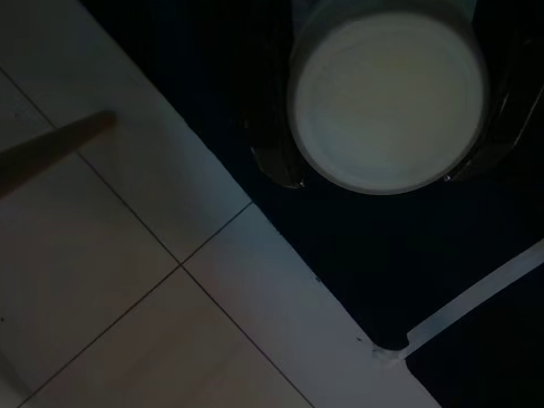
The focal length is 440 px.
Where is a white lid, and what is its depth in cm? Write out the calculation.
Location: (388, 105)
Edges: (293, 103), (484, 103)
Size in the image = 484 − 293 = 191 px
Actual size ≈ 3.0 cm
Depth = focal length × actual size / size in the image = 440 × 3.0 / 191 = 6.9 cm
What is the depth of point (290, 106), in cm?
7.1
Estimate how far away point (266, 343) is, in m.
0.855
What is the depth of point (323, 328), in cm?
83.1
